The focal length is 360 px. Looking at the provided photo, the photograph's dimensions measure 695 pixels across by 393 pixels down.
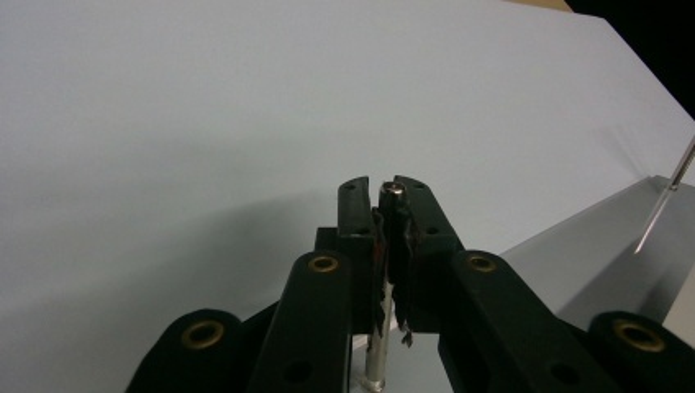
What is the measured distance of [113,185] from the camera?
0.116m

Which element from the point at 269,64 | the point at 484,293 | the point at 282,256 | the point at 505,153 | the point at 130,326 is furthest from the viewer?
the point at 505,153

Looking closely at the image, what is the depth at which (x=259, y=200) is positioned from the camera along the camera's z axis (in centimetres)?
13.5

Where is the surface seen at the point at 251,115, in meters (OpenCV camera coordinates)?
(-0.041, -0.035, 0.152)

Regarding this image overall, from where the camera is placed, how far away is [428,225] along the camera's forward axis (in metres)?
0.080

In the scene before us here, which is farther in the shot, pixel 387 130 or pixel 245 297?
pixel 387 130

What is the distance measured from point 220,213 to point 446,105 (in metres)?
0.153

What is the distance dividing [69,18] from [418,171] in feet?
0.527

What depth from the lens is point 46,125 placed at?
0.380 feet

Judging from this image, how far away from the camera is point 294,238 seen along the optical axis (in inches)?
5.26

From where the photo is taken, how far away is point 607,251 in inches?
8.50

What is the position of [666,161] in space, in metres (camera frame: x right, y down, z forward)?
(0.295, -0.033, 0.327)

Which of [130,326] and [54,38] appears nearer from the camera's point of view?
[130,326]

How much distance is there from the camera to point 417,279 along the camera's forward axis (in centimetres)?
7.8

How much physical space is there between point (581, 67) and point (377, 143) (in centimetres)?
29.4

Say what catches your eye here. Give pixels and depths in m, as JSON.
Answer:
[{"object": "rod", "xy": [377, 351], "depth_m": 0.094}]

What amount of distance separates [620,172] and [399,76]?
0.656 ft

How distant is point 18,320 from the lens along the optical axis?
0.297 feet
